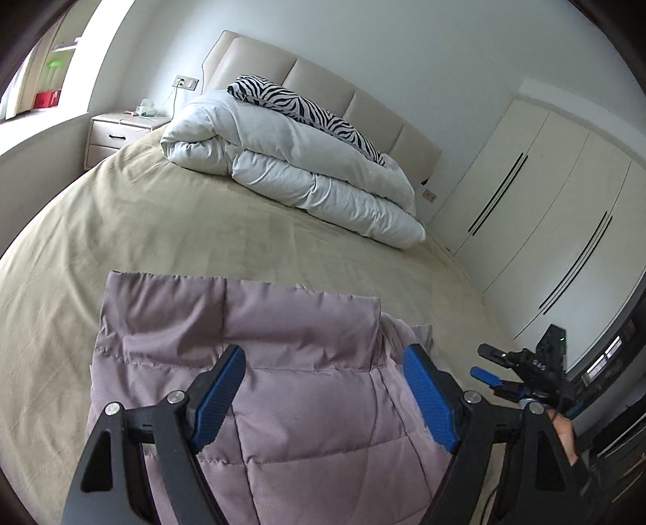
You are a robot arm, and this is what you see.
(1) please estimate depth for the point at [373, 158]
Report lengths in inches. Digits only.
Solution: 30.7
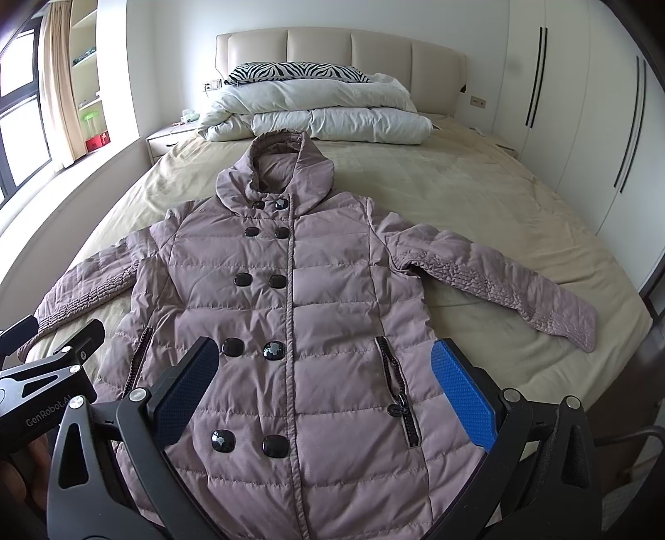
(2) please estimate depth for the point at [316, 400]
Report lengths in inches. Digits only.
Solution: 9.6
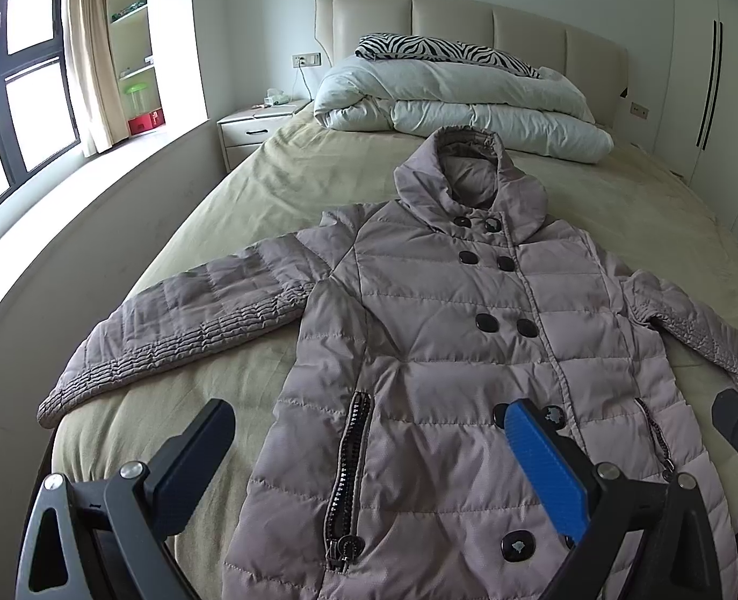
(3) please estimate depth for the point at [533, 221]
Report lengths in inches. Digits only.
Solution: 18.6
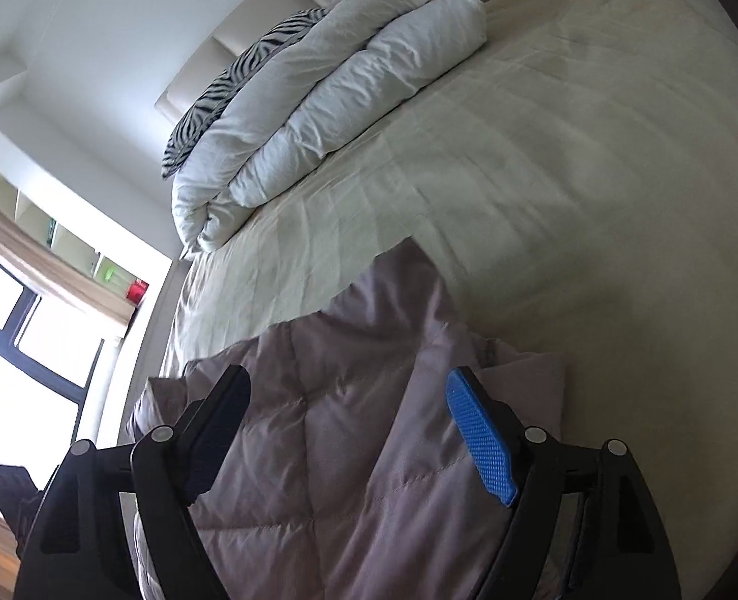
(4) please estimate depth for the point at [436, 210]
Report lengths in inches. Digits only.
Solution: 13.1
